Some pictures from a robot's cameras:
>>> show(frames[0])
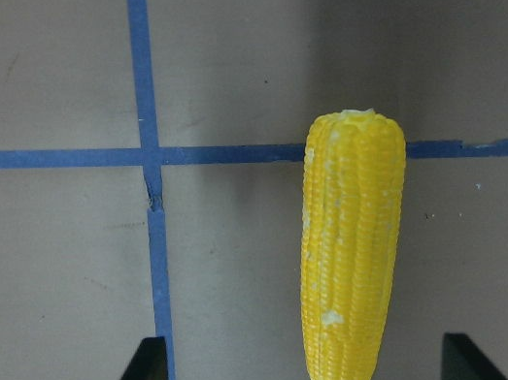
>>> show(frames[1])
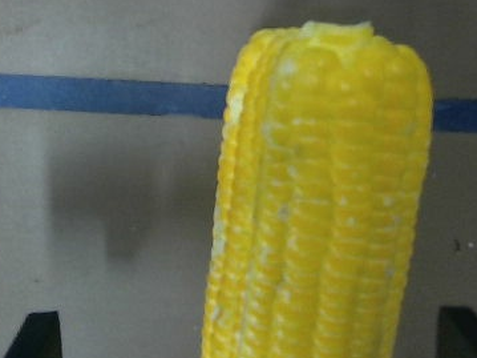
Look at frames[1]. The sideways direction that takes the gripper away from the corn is left.
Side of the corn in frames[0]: right.
